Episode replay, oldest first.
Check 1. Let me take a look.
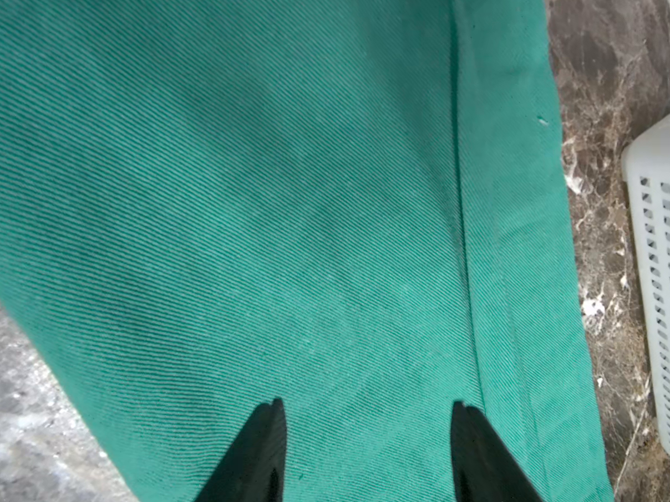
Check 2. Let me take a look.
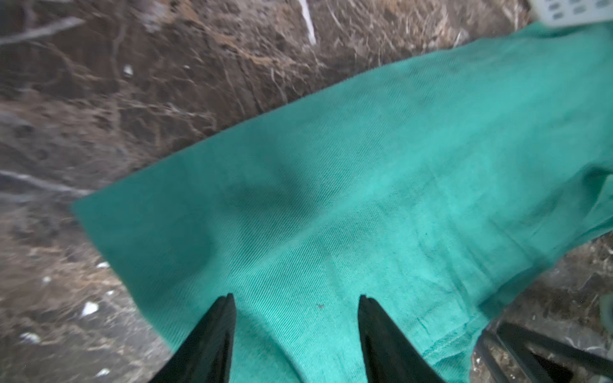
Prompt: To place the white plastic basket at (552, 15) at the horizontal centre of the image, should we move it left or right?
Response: left

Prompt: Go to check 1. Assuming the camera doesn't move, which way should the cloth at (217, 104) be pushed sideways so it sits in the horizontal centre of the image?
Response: right

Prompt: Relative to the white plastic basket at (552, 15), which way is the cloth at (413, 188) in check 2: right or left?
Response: left

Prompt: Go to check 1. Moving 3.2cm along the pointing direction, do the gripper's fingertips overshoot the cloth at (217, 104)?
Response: nope

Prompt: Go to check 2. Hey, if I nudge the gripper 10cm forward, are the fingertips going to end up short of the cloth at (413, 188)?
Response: nope

